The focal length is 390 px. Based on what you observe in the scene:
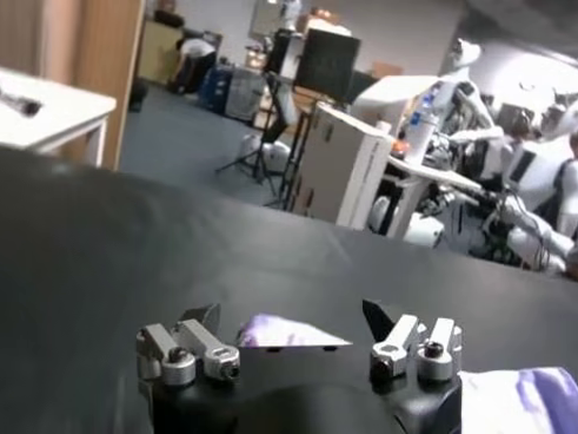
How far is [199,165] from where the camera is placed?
3485mm

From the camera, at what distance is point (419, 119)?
4.832 ft

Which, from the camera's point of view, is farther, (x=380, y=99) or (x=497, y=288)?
(x=380, y=99)

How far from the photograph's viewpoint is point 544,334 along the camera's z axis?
49.5cm

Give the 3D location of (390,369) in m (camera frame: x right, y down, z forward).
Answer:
(0.041, 0.062, 0.159)

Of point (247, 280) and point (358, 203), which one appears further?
point (358, 203)

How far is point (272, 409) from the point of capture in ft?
0.445

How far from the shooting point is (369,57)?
672.1 centimetres

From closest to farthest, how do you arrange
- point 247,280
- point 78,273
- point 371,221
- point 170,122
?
point 78,273 < point 247,280 < point 371,221 < point 170,122

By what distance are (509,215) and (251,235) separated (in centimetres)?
154.9

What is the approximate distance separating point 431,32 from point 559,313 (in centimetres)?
699.5

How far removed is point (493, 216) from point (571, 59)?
5.916 meters

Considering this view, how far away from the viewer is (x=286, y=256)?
479mm

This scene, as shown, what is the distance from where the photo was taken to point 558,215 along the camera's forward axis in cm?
181.7

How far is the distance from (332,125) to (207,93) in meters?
5.622

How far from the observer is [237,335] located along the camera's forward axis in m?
0.319

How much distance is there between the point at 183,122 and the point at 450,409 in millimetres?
5154

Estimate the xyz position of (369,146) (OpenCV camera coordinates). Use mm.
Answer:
(268, -234, 1304)

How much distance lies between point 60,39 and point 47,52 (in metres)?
0.163

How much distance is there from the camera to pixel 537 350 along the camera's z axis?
0.448 meters

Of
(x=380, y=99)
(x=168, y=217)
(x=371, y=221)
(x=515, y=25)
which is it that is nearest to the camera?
(x=168, y=217)

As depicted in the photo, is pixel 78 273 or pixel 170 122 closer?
pixel 78 273

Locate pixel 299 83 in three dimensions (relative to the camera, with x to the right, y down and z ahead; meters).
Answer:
(0.060, -0.765, 2.220)
